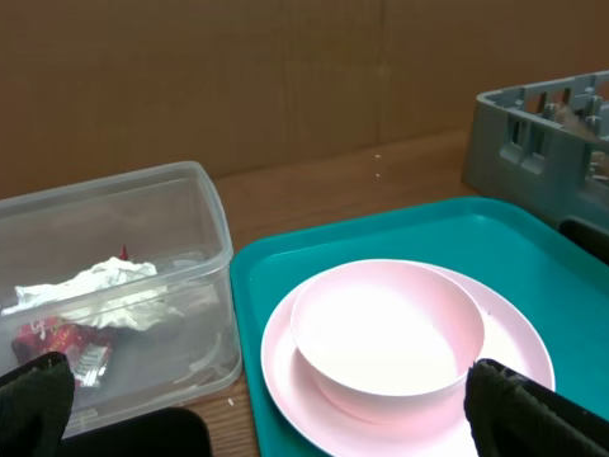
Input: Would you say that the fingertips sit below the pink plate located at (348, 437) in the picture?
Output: No
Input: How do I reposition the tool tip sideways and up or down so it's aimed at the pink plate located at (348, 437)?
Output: Right 46mm and down 145mm
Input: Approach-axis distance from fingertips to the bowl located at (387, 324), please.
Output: 178mm
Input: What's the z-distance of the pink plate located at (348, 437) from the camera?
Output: 243mm
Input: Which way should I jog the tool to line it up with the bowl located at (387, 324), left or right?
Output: Right
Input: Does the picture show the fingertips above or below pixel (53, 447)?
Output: Above
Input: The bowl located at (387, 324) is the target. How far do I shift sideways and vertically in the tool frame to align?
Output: Right 88mm and down 130mm
